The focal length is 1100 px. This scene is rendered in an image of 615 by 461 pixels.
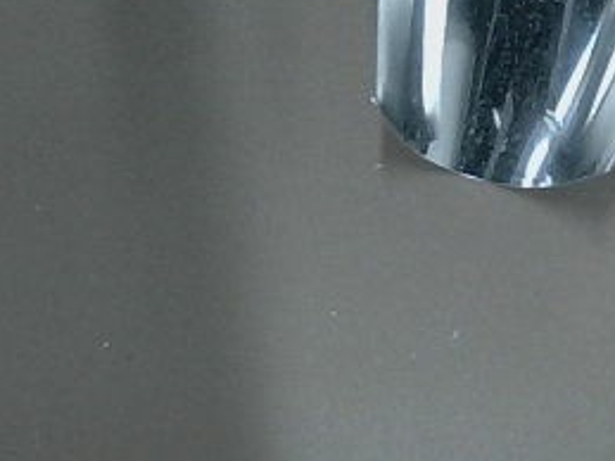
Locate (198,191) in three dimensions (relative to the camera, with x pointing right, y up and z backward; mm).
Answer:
(-31, 11, -327)

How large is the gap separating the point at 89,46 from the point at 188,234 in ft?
0.198

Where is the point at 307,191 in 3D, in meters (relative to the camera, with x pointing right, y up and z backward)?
(0.000, 0.011, -0.324)

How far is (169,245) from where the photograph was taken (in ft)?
1.079

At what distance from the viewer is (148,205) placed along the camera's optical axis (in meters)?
0.329

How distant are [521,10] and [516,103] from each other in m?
0.025

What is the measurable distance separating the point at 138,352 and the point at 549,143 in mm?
135

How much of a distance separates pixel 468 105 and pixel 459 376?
8.1 centimetres

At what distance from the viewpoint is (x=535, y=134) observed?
11.94 inches

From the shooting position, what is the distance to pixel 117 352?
0.332 metres

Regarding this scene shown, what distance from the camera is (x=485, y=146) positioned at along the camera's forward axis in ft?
1.008

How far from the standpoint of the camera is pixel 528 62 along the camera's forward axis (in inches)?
11.77

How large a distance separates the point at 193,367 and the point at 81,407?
1.37 inches

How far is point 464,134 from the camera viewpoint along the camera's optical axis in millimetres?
307

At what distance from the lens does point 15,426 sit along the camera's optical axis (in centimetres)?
33.6

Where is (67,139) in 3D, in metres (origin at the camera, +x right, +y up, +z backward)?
(-0.068, 0.026, -0.330)

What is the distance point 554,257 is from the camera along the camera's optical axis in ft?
1.045

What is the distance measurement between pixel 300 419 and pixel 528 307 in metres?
0.076
